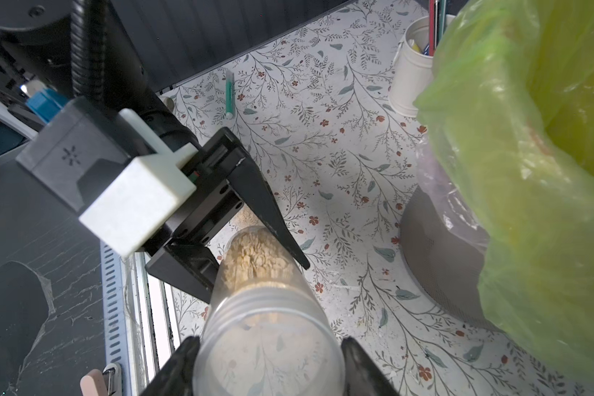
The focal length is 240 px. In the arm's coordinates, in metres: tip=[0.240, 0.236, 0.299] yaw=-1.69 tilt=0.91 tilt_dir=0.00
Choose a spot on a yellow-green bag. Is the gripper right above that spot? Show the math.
Yellow-green bag: at (523, 106)
Where the gripper would land: (274, 352)
Gap right in the image ≈ 0.124 m
Gap up in the image ≈ 0.101 m
Image right, in the arm's axes = (cos(yaw), sin(yaw)) = (cos(-1.69), sin(-1.69)) = (-0.119, -0.993)
Image up, in the arm's axes = (-sin(yaw), cos(yaw)) = (0.993, -0.119)
Move = gap right · image right + gap up · image up = 0.124 · (-0.119, -0.993) + 0.101 · (0.993, -0.119) = (0.086, -0.135) m
Target = tip + move = (0.240, 0.236) + (0.086, -0.135) = (0.326, 0.101) m
Distance to move = √(0.086² + (-0.135)²) = 0.160 m
Lined up (within 0.02 m)? 0.160 ≥ 0.02, so no
